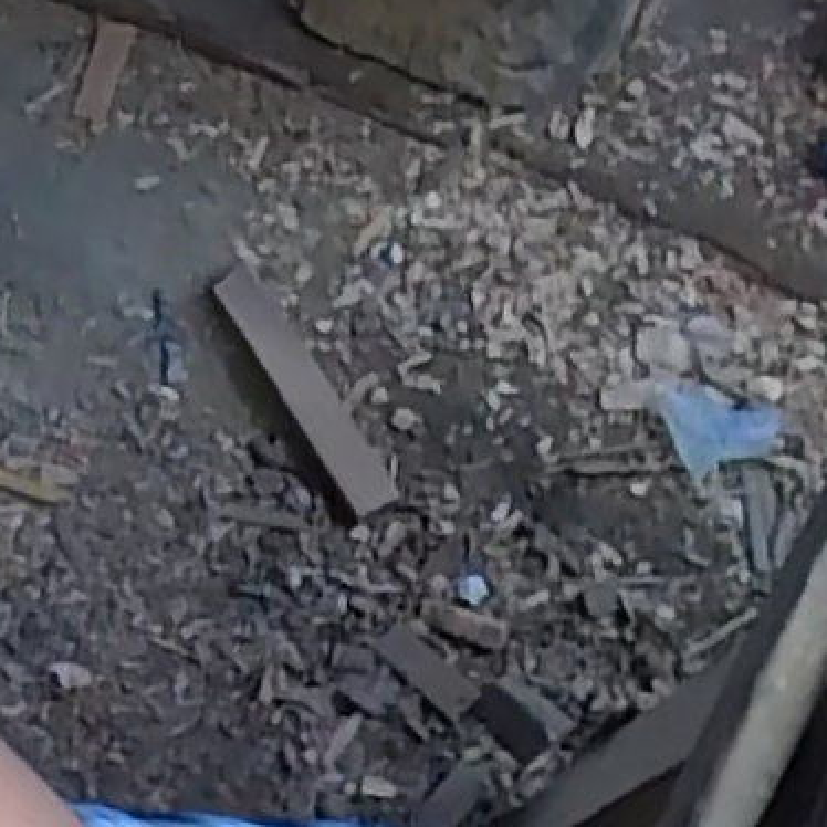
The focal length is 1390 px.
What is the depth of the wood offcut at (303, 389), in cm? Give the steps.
Opposite edges: (226, 270), (380, 511)
Actual span ≈ 26.9 cm
Span in pixels = sqrt((380 - 226)^2 + (511 - 270)^2) = 286 px
Distance from the camera = focal length * actual span / span in pixels = 1390 * 26.9 / 286 = 130.7 cm
